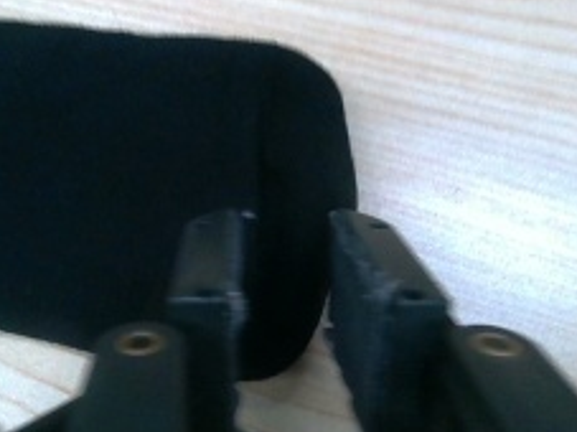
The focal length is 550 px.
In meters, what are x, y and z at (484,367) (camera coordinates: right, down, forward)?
(0.023, 0.018, 0.068)

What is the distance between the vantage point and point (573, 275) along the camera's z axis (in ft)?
0.431

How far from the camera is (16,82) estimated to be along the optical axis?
0.122m

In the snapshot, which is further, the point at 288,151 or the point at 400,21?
the point at 400,21

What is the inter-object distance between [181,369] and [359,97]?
3.82 inches

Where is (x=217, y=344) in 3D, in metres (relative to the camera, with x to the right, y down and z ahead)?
(-0.010, 0.017, 0.073)

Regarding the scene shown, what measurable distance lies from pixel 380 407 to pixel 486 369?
0.018 m

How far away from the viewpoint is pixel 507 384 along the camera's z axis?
6.6 cm

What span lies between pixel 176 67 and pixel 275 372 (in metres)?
0.068

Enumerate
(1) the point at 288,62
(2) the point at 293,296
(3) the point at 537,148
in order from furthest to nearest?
(3) the point at 537,148
(1) the point at 288,62
(2) the point at 293,296

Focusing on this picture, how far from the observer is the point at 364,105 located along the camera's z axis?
0.143m

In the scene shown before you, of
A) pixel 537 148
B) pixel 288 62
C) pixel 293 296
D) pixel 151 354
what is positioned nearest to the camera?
pixel 151 354

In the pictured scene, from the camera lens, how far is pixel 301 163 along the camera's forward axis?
0.349 feet

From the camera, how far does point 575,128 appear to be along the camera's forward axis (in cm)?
14.4

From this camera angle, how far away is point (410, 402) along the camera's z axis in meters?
0.079

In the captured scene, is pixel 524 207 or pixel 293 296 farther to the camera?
pixel 524 207

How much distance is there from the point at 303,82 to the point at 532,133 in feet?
0.206

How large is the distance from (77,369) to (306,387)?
0.154 feet

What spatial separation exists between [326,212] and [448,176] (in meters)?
0.048

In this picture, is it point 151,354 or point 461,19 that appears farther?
point 461,19

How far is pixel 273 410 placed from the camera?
0.386 feet

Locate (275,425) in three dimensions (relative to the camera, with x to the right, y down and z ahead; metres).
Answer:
(-0.003, 0.045, 0.117)

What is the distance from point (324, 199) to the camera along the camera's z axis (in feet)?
0.339
